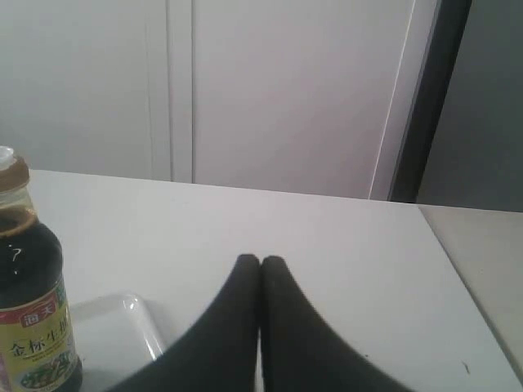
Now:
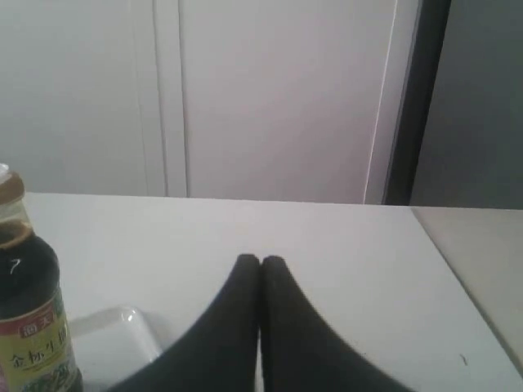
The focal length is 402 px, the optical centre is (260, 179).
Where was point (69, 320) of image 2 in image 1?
[71, 306]
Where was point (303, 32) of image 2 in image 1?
[318, 20]
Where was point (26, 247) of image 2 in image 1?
[30, 235]
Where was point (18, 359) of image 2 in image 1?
[18, 348]
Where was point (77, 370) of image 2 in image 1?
[77, 359]
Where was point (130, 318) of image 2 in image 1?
[131, 306]
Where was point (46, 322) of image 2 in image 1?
[47, 312]
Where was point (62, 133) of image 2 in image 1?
[68, 113]
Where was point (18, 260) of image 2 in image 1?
[20, 249]
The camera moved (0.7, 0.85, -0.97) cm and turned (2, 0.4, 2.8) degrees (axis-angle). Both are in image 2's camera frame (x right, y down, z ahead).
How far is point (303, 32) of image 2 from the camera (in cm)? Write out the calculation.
Match in image 1: (318, 20)
Lens distortion: small
Corrected for the turn = (318, 20) rotated by (-2, -0.4, -2.8) degrees = (307, 34)
Disparity in x = 307 - 303 = 4 px, too small to triangulate
Estimated depth ~ 90.1 cm
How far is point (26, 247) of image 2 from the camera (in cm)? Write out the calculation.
Match in image 1: (30, 235)
Lens distortion: small
Corrected for the turn = (30, 235) rotated by (-2, -0.4, -2.8) degrees = (28, 261)
Disparity in y = 261 - 247 = 14 px
Pixels from centre = 261 - 179 = 82 px
Depth = (focal length * move down - pixels from centre * move ahead) / disparity = (402 * 0.85 - 82 * (-0.97)) / 14 = (341.7 - (-79.54)) / 14 = 421.24 / 14 = 30.1 cm
